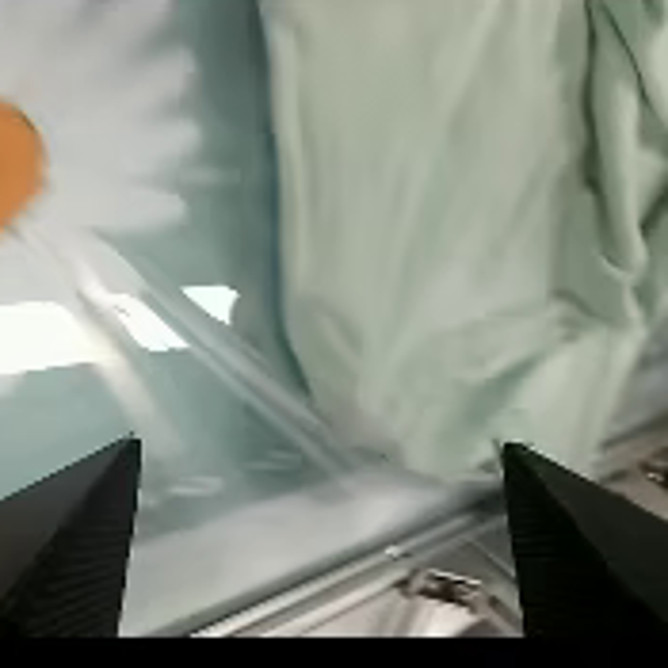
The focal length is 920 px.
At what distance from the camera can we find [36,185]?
214 millimetres

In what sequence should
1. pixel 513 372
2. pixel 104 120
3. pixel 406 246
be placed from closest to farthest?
1. pixel 104 120
2. pixel 406 246
3. pixel 513 372

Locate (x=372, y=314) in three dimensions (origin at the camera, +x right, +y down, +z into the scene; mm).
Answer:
(13, -7, 319)

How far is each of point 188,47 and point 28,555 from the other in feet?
0.552

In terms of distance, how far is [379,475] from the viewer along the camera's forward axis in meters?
0.376

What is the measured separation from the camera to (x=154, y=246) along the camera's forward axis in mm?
244

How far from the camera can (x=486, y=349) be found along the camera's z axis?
0.382 meters

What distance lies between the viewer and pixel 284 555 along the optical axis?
35.7 cm

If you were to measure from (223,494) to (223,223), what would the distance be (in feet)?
0.338

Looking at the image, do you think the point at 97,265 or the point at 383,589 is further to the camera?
the point at 383,589

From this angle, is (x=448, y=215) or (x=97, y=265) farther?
(x=448, y=215)

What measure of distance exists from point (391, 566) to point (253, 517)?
0.105 metres

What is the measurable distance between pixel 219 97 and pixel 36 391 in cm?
9.0

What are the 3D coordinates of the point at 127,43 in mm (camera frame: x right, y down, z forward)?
(-48, -68, 214)

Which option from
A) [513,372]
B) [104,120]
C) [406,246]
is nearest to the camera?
[104,120]

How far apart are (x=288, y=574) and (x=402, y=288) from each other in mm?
127

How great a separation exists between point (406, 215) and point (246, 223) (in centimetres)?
6.7

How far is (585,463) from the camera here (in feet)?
1.642

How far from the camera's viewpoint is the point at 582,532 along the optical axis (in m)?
0.092

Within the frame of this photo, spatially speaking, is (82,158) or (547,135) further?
(547,135)

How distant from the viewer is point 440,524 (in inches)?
17.03

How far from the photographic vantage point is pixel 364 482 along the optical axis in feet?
1.215

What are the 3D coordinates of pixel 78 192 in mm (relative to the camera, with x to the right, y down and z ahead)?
(-62, -34, 222)
